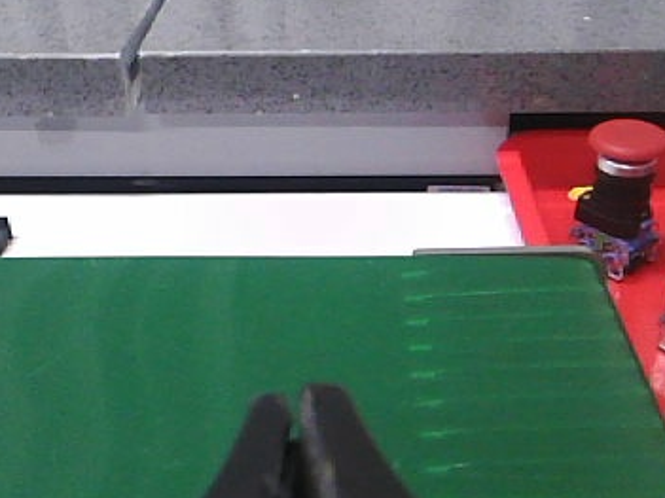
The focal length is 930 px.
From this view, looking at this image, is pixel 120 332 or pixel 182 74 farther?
pixel 182 74

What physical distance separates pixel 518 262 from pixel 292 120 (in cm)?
20.6

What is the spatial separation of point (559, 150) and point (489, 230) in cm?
6.7

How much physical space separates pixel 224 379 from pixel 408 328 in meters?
0.073

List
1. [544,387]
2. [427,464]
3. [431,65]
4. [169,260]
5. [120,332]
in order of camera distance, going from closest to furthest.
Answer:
[427,464]
[544,387]
[120,332]
[169,260]
[431,65]

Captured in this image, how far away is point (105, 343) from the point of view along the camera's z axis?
1.138 feet

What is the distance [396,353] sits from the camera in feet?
1.122

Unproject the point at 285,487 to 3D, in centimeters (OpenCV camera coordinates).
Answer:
(-0.5, 2.2, 8.9)

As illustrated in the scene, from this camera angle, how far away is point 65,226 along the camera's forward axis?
21.50 inches

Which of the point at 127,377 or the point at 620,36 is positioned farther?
the point at 620,36

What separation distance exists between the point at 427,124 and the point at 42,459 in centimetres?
32.5

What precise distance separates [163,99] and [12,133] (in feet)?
0.341

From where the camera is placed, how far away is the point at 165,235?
0.536 metres

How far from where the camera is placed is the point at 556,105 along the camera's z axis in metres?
0.531

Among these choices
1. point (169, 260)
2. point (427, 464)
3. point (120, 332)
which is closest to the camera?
point (427, 464)

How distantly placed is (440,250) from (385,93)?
16.1 centimetres

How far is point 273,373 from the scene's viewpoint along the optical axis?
1.090 ft

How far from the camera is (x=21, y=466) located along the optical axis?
29.6 centimetres

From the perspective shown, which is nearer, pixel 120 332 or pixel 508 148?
pixel 120 332

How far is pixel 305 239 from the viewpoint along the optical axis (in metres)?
0.533

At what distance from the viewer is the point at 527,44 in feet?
1.713

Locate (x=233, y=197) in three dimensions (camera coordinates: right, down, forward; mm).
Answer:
(-61, -32, 571)

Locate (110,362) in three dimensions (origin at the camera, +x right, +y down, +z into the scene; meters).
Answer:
(-0.081, 0.041, 0.338)
